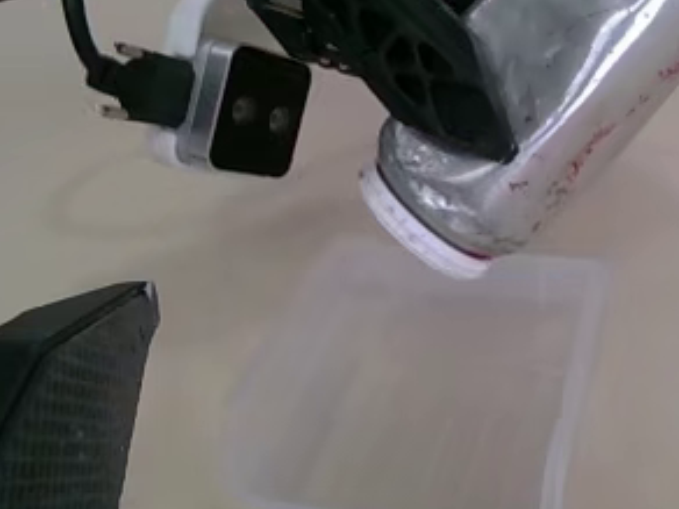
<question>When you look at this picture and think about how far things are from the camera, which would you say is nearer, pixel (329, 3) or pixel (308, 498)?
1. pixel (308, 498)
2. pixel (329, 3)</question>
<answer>2</answer>
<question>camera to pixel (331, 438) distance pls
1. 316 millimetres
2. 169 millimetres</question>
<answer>1</answer>
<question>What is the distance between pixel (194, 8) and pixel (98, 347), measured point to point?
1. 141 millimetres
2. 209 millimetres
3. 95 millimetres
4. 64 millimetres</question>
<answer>2</answer>
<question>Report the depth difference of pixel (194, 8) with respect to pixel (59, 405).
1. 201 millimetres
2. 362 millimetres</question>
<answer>1</answer>
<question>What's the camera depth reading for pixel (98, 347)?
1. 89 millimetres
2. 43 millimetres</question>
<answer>1</answer>
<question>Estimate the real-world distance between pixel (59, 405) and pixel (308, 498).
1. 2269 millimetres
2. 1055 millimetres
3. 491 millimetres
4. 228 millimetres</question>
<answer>4</answer>
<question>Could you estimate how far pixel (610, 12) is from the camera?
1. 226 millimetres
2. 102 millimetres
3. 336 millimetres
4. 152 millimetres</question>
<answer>1</answer>
